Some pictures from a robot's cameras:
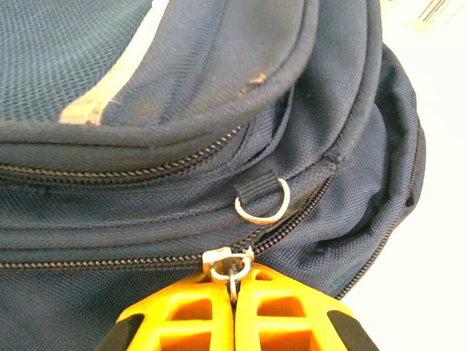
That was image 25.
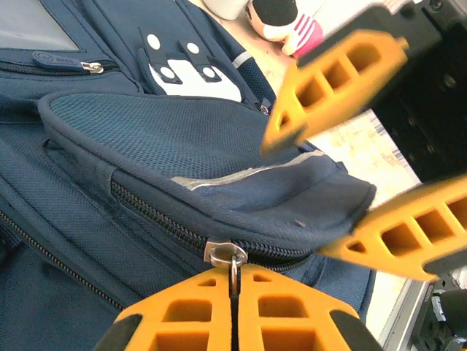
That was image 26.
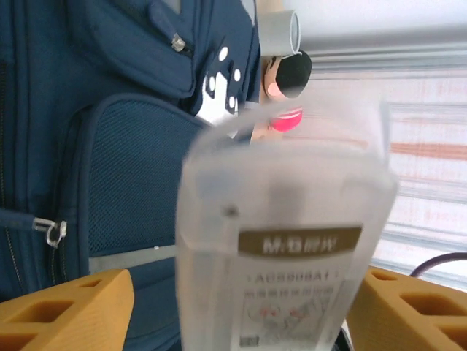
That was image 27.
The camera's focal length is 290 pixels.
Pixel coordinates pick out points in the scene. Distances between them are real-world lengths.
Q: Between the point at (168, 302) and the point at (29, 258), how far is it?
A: ~12.1 cm
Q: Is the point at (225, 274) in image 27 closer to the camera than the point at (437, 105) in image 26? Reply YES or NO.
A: YES
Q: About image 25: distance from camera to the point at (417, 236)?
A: ~21.8 cm
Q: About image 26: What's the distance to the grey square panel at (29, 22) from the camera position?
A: ~21.2 cm
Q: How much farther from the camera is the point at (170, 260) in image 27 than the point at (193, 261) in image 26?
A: 10.0 cm
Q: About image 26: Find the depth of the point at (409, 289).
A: ~43.5 cm
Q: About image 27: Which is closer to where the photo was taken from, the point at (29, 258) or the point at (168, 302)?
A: the point at (29, 258)
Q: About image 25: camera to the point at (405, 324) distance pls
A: ~17.6 cm
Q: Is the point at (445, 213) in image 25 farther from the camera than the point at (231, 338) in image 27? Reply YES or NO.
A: YES
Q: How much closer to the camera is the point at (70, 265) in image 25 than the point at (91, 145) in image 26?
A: 3.1 cm
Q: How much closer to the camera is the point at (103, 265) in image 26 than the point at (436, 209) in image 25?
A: 10.8 cm
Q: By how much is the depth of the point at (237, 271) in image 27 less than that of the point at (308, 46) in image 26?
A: 49.1 cm
